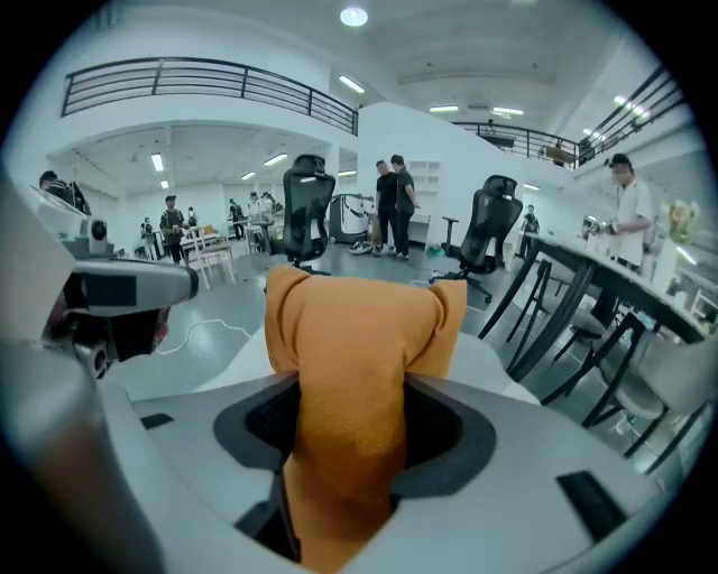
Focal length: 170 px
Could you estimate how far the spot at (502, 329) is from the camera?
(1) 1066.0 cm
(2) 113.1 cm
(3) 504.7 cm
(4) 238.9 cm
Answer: 2
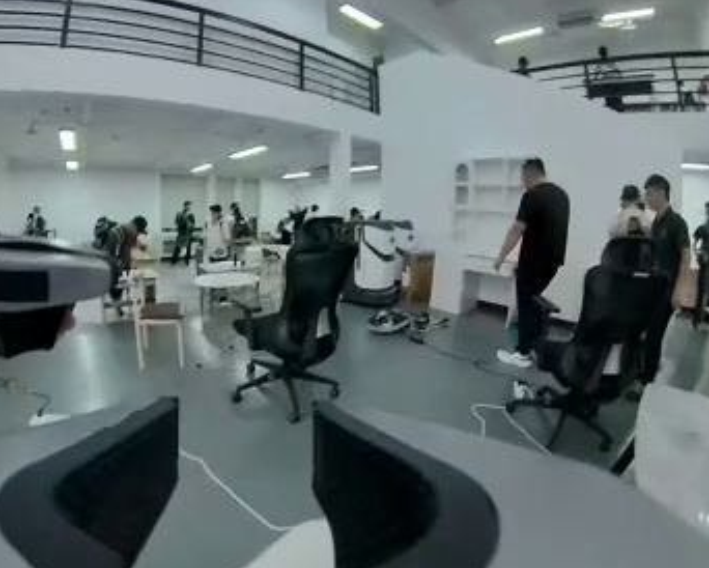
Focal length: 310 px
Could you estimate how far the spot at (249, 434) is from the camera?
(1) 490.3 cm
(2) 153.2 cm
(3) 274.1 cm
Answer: 2
